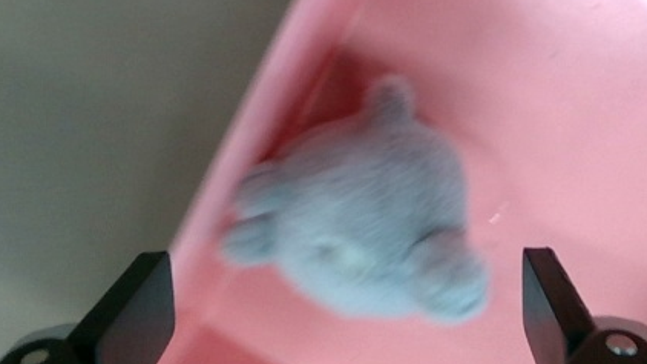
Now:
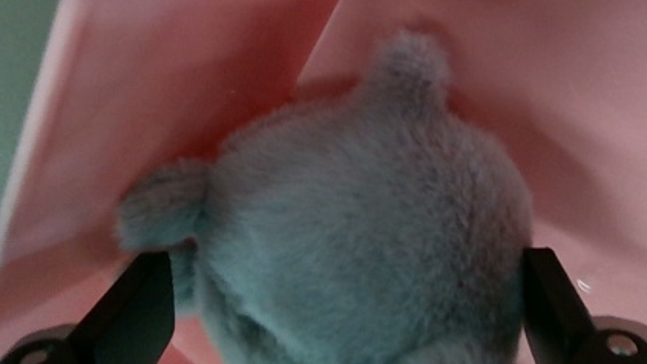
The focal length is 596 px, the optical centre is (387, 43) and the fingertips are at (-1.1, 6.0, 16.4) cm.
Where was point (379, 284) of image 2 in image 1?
[396, 211]
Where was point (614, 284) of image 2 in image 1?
[510, 214]
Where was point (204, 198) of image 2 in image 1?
[283, 183]
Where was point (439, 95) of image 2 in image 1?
[411, 109]
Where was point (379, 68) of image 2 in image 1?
[376, 97]
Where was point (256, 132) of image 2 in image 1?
[302, 143]
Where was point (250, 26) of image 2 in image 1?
[296, 81]
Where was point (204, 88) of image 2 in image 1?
[272, 120]
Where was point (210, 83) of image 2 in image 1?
[275, 118]
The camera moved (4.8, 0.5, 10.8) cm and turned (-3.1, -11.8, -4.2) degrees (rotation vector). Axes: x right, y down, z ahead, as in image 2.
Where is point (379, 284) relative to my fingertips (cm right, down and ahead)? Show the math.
In image 1: (396, 211)
Lens distortion: small
Without the rotation = (396, 211) rotated by (3.1, 11.8, 4.2) degrees = (508, 185)
Parallax in x = 508 - 379 = 129 px
Pixels from centre = 508 - 387 = 121 px
Depth = (focal length * move right - pixels from centre * move ahead) / parallax = (596 * 4.8 - 121 * 10.8) / 129 = (2860.8 - 1306.8) / 129 = 1554 / 129 = 12.0 cm
Right of the camera = (x - centre x) * depth / focal length = (379 - 387) * 12.0 / 596 = -0.2 cm
Down from the camera = (y - centre y) * depth / focal length = (284 - 43) * 12.0 / 596 = 4.9 cm
From the fingertips = (right, down, depth) - fingertips = (-0.2, 4.9, 12.0) - (-1.1, 6.0, 16.4) = (0.9, -1.1, -4.4) cm
If I closed now, would that point be between the fingertips? maybe
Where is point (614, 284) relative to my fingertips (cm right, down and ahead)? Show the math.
In image 1: (510, 214)
Lens distortion: small
Without the rotation = (510, 214) rotated by (3.1, 11.8, 4.2) degrees = (630, 203)
Parallax in y = 203 - 284 = -81 px
Pixels from centre = 203 - 43 = 160 px
Depth = (focal length * move down - pixels from centre * move ahead) / parallax = (596 * 0.5 - 160 * 10.8) / (-81) = (298 - 1728) / (-81) = -1430 / (-81) = 17.7 cm
Right of the camera = (x - centre x) * depth / focal length = (614 - 387) * 17.7 / 596 = 6.7 cm
Down from the camera = (y - centre y) * depth / focal length = (284 - 43) * 17.7 / 596 = 7.2 cm
From the fingertips = (right, down, depth) - fingertips = (6.7, 7.2, 17.7) - (-1.1, 6.0, 16.4) = (7.8, 1.2, 1.3) cm
If I closed now, would that point be between the fingertips? no
